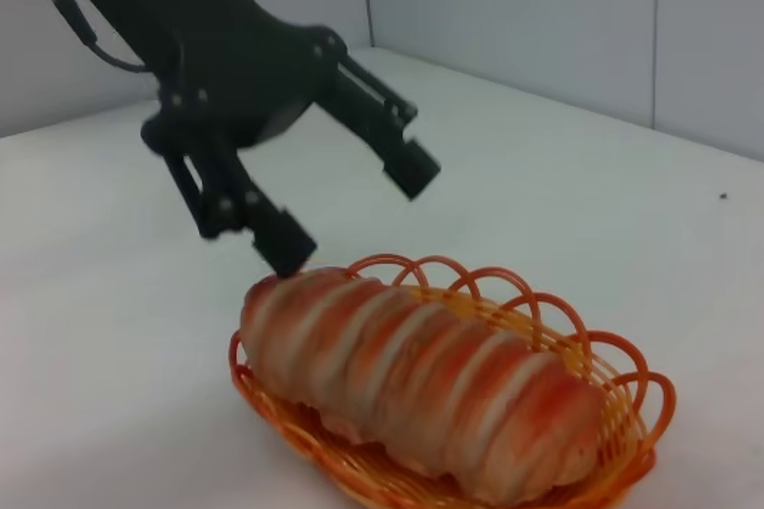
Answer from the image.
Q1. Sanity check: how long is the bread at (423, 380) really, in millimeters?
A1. Approx. 139 millimetres

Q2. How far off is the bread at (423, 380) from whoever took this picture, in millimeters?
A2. Approx. 294 millimetres

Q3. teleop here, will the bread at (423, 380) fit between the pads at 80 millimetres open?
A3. Yes

